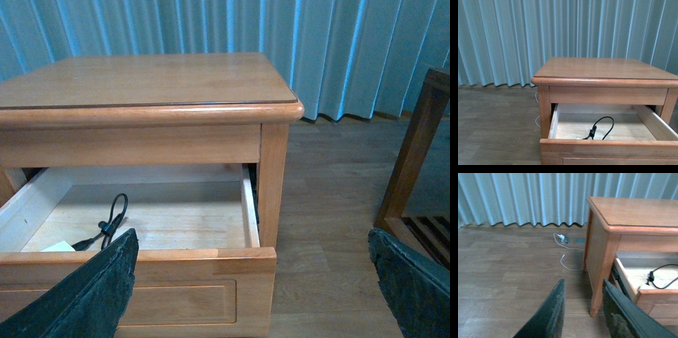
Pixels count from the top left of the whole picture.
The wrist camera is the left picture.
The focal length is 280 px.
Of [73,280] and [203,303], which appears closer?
[73,280]

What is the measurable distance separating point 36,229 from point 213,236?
29.1cm

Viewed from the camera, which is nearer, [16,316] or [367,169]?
[16,316]

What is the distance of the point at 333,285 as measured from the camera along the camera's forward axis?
2.310ft

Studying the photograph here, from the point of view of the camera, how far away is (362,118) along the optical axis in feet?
5.593

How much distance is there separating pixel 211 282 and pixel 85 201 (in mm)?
338

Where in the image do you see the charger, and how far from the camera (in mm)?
(111, 222), 456 mm

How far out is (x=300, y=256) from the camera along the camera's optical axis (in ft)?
2.583

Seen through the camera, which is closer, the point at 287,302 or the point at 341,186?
the point at 287,302

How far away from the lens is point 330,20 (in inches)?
56.86

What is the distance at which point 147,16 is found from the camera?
4.221ft

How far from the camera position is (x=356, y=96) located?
163.8cm

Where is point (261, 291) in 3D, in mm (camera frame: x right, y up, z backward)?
(38, -128, -293)

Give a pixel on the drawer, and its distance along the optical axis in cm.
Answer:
(176, 257), 27.0 cm

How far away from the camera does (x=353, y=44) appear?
148.5cm

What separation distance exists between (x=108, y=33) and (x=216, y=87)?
115.0cm

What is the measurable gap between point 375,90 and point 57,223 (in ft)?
5.500

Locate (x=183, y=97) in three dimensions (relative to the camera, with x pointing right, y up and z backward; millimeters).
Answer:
(-57, 97, -384)

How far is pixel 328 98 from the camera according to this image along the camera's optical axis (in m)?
1.671
